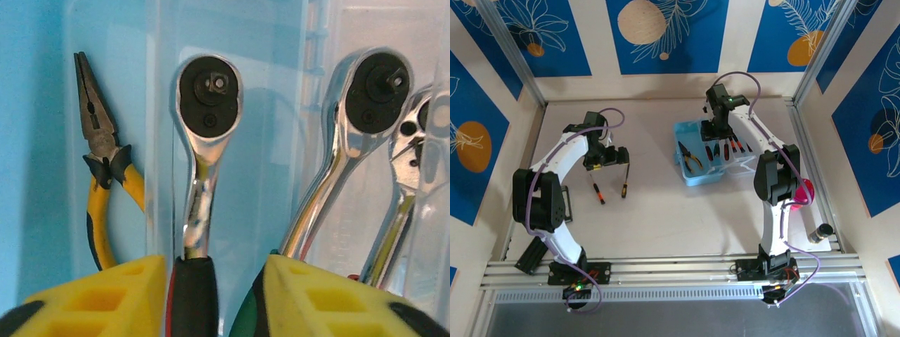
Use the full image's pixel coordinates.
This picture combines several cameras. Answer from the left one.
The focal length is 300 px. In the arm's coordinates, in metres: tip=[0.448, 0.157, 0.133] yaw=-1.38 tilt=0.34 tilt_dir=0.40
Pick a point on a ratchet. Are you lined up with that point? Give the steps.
Ratchet: pixel (202, 155)
Going straight down, the gripper lands at: (227, 190)
Gap right in the image ≈ -0.007 m
Gap up in the image ≈ 0.033 m
Image right, in the arm's axes = (cos(yaw), sin(yaw)) = (cos(-1.38), sin(-1.38)) = (0.190, -0.982)
Image up, in the arm's axes = (-sin(yaw), cos(yaw)) = (0.982, 0.190)
Move = gap right × image right + gap up × image up = -0.007 × (0.190, -0.982) + 0.033 × (0.982, 0.190) = (0.031, 0.013) m
Target = tip + move = (0.448, 0.157) + (0.031, 0.013) = (0.479, 0.170) m
Length of the move = √(0.031² + 0.013²) = 0.034 m
Lined up (within 0.02 m)? 0.034 ≥ 0.02, so no
